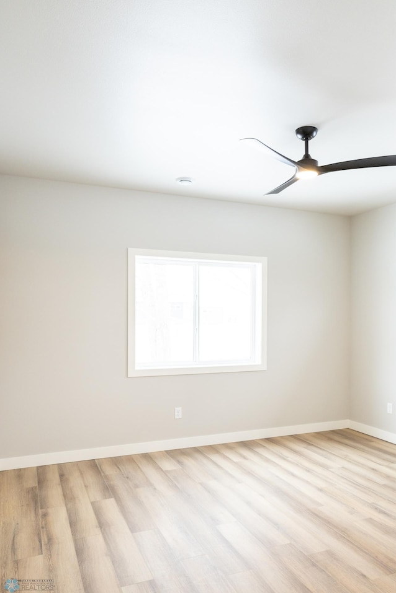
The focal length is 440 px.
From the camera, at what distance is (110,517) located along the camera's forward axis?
9.63 ft

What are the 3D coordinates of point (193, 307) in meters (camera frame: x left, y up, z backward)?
(0.04, -0.12, -4.75)

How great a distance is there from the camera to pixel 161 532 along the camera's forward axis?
2.73 meters

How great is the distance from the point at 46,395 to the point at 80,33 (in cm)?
302

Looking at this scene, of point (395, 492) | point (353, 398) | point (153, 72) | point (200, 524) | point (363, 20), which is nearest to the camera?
point (363, 20)

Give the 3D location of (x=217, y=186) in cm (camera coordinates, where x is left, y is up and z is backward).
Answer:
(-18, 104, -419)

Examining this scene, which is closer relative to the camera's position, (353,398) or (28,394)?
(28,394)

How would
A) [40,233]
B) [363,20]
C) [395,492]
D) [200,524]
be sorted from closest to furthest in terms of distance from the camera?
1. [363,20]
2. [200,524]
3. [395,492]
4. [40,233]

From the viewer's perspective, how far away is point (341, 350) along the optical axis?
5360 millimetres

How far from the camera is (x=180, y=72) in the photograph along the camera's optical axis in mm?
2189

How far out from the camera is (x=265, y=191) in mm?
4390

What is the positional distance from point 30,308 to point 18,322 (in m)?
0.16

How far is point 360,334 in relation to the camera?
5.27m

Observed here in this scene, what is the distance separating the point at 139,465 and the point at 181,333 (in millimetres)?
1382

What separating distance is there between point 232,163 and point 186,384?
2.23 m

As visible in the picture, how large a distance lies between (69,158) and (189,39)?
1.81m

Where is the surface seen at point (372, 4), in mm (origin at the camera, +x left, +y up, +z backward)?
(-668, 1122, -1705)

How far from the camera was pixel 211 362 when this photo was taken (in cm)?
481

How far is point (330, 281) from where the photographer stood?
530 centimetres

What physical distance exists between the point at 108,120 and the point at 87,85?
1.42 ft

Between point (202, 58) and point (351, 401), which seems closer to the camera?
point (202, 58)

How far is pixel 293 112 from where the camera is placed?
262 cm

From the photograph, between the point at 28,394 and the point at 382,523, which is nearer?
the point at 382,523
